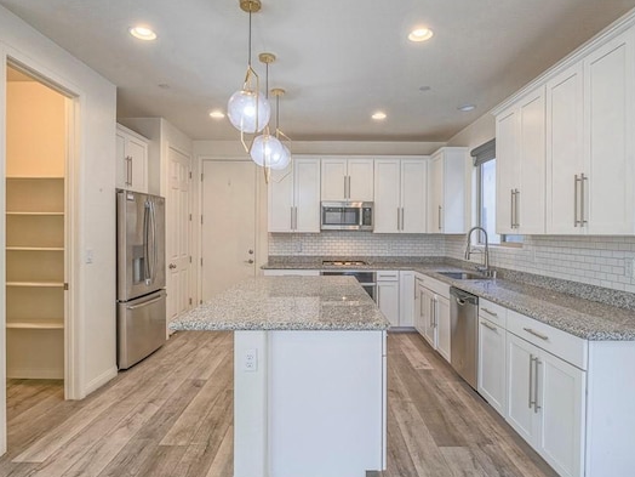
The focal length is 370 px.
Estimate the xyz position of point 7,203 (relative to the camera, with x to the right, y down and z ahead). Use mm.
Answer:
(-2921, -334, 3556)

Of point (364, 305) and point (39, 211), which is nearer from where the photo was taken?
point (364, 305)

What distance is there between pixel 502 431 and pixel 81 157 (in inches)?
152

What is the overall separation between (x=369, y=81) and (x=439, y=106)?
1.08m

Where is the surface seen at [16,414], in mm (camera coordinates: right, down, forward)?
(-2270, 1324, 2871)

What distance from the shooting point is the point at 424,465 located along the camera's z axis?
223 centimetres

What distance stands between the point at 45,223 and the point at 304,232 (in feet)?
9.78

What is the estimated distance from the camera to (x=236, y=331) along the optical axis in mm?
1945

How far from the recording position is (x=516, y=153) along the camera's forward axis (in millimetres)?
2949

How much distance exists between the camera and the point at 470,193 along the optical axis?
4671 mm

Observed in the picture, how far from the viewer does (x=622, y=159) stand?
1.95 metres

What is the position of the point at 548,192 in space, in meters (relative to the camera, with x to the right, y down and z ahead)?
(1.60, -0.32, 2.56)

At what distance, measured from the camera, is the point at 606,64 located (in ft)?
6.61

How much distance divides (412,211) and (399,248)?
62cm

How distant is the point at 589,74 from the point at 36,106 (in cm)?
436

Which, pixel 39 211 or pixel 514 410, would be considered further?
pixel 39 211

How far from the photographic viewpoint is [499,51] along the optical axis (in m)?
2.73

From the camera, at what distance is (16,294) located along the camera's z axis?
140 inches

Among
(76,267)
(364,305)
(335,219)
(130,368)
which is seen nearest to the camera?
(364,305)

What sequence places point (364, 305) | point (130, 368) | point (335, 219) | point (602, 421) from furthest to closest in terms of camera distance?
1. point (335, 219)
2. point (130, 368)
3. point (364, 305)
4. point (602, 421)

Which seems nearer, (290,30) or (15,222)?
(290,30)

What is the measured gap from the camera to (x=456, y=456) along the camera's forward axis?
90.9 inches

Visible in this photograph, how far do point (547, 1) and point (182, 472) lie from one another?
3.43m
